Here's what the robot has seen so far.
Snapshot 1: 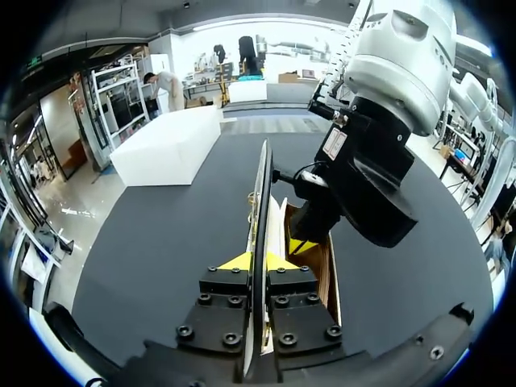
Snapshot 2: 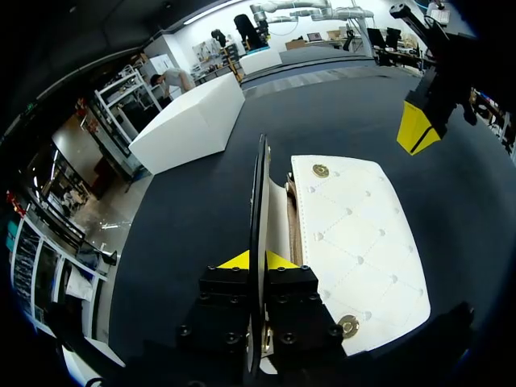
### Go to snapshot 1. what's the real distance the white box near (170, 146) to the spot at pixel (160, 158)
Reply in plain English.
approx 5.6 cm

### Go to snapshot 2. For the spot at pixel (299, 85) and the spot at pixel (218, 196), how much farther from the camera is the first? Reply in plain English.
27.5 cm behind.

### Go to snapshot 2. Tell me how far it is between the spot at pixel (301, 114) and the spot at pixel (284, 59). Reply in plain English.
About 140.1 cm, straight-line.

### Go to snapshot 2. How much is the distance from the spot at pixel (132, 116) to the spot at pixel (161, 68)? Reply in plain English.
roughly 172.9 cm

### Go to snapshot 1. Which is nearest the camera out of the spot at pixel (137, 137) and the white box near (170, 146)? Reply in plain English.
The white box near (170, 146) is closer to the camera.

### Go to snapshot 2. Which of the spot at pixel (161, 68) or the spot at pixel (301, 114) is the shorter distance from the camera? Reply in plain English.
It looks like the spot at pixel (301, 114) is nearer.

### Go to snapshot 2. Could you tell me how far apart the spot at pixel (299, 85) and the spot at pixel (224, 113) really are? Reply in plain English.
Approximately 38.2 cm.

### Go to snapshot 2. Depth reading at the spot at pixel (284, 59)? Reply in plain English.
It's roughly 129.6 cm from the lens.

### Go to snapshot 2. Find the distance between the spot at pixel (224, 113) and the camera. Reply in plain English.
The camera is 46.8 cm from the spot at pixel (224, 113).

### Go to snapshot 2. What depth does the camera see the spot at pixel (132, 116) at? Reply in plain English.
Estimated at 252.4 cm.

